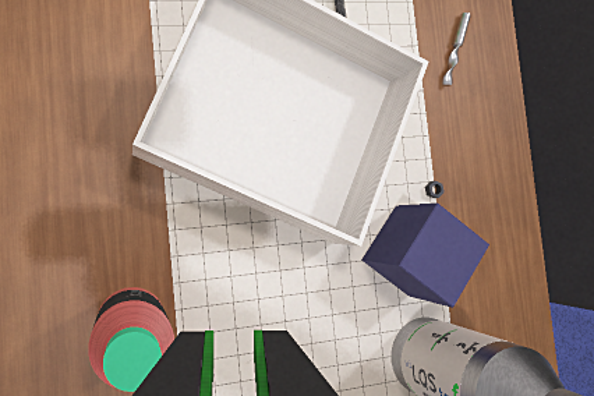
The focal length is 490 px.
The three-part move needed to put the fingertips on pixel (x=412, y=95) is 13.4 centimetres to the right, 3.5 centimetres up and 25.6 centimetres forward.
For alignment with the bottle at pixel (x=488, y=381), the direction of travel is right.
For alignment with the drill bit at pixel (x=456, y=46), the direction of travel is right.
